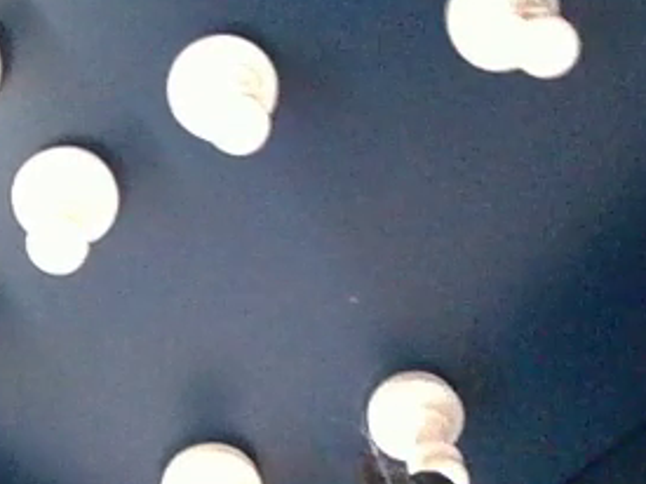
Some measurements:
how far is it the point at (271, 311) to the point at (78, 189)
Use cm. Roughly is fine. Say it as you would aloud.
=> Four centimetres.
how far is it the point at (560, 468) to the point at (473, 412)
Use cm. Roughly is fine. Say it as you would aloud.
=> Two centimetres.
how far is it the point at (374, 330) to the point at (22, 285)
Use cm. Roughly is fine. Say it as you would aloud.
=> Six centimetres.
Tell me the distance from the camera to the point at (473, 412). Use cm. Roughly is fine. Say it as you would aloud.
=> Eighteen centimetres.
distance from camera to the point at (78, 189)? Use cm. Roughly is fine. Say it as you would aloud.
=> Fifteen centimetres.
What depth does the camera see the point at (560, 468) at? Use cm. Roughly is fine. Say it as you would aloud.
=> Nineteen centimetres.
